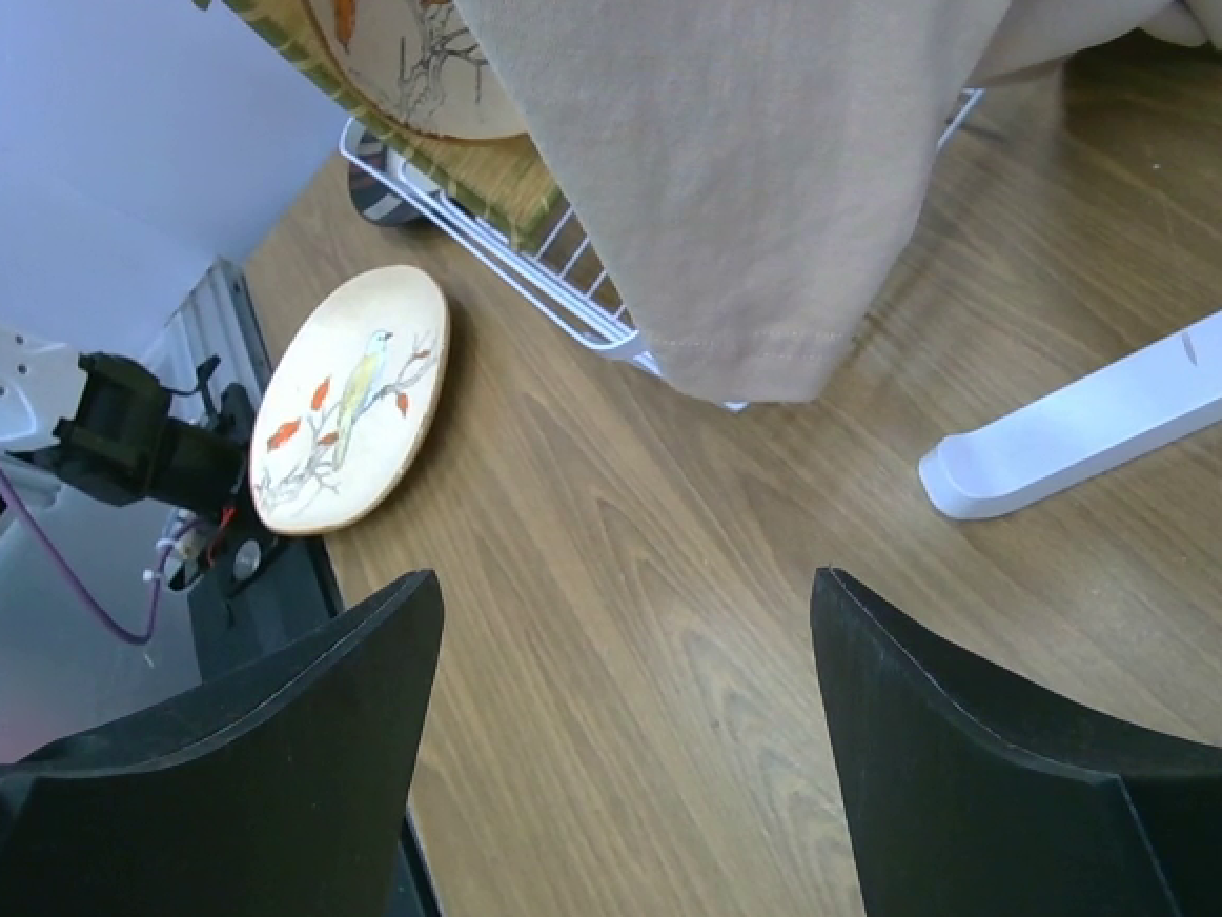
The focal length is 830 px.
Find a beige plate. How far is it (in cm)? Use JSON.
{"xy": [348, 406], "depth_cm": 58.0}
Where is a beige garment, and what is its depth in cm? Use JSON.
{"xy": [737, 123], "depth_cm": 19.1}
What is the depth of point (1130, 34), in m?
0.351
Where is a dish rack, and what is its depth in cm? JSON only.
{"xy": [568, 259], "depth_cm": 50.3}
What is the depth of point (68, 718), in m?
0.679
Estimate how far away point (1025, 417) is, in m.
0.303
